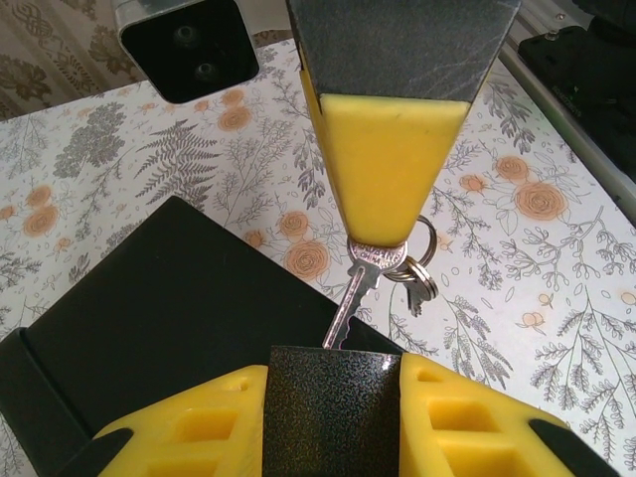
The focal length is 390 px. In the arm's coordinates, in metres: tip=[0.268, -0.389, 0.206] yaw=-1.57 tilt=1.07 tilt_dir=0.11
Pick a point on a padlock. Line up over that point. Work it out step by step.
Padlock: at (333, 407)
Going straight down, the gripper lands at: (328, 380)
Gap right in the image ≈ 0.003 m
Gap up in the image ≈ -0.008 m
Image right, in the arm's axes = (cos(yaw), sin(yaw)) = (cos(-1.57), sin(-1.57)) = (0.001, -1.000)
Image up, in the arm's axes = (-sin(yaw), cos(yaw)) = (1.000, 0.001)
Move = gap right · image right + gap up · image up = 0.003 · (0.001, -1.000) + (-0.008) · (1.000, 0.001) = (-0.008, -0.003) m
Goal = tip + move = (0.268, -0.389) + (-0.008, -0.003) = (0.260, -0.392) m
Length of the move = √((-0.008)² + (-0.003)²) = 0.009 m
Lined up already (within 0.02 m)? 0.009 < 0.02, so yes
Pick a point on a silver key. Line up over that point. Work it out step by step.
Silver key: at (350, 303)
Going straight down, the gripper lands at: (328, 380)
Gap right in the image ≈ 0.007 m
Gap up in the image ≈ 0.019 m
Image right, in the arm's axes = (cos(yaw), sin(yaw)) = (cos(-1.57), sin(-1.57)) = (0.001, -1.000)
Image up, in the arm's axes = (-sin(yaw), cos(yaw)) = (1.000, 0.001)
Move = gap right · image right + gap up · image up = 0.007 · (0.001, -1.000) + 0.019 · (1.000, 0.001) = (0.019, -0.007) m
Goal = tip + move = (0.268, -0.389) + (0.019, -0.007) = (0.287, -0.396) m
Length of the move = √(0.019² + (-0.007)²) = 0.02025 m
Lined up already (within 0.02 m)? 0.02025 ≥ 0.02, so no
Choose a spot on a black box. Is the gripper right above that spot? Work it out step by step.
Black box: at (149, 318)
Going straight down, the gripper lands at: (328, 380)
Gap right in the image ≈ -0.059 m
Gap up in the image ≈ 0.025 m
Image right, in the arm's axes = (cos(yaw), sin(yaw)) = (cos(-1.57), sin(-1.57)) = (0.001, -1.000)
Image up, in the arm's axes = (-sin(yaw), cos(yaw)) = (1.000, 0.001)
Move = gap right · image right + gap up · image up = -0.059 · (0.001, -1.000) + 0.025 · (1.000, 0.001) = (0.025, 0.059) m
Goal = tip + move = (0.268, -0.389) + (0.025, 0.059) = (0.293, -0.330) m
Length of the move = √(0.025² + 0.059²) = 0.064 m
Lined up (within 0.02 m)? 0.064 ≥ 0.02, so no
